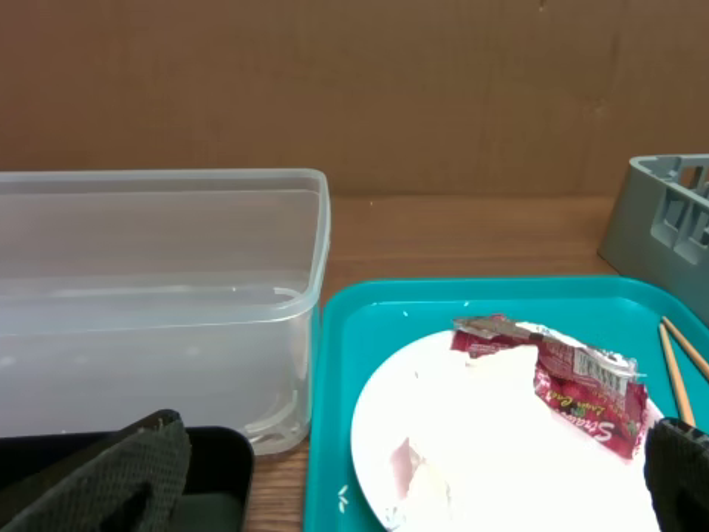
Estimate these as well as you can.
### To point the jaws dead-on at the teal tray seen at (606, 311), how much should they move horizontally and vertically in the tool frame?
right 16.1 cm; down 14.4 cm

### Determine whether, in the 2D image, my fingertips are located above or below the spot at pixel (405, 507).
above

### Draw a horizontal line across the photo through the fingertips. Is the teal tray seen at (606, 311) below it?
no

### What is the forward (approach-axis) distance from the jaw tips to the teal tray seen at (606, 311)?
28.6 cm

